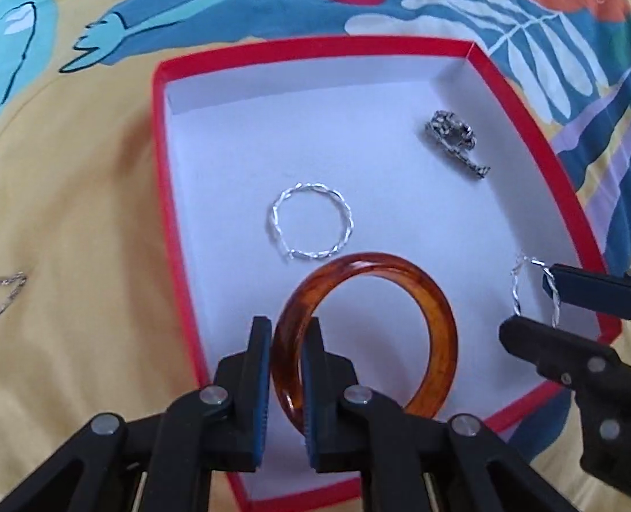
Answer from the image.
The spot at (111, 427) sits 6.3 centimeters from the camera.
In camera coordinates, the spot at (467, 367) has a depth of 15.9 centimeters.
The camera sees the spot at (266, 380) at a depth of 9.0 centimeters.
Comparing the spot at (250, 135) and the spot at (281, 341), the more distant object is the spot at (250, 135).
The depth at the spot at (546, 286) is 15.0 centimeters.
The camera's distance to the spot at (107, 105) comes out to 17.9 centimeters.
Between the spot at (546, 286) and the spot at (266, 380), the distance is 14.3 centimeters.
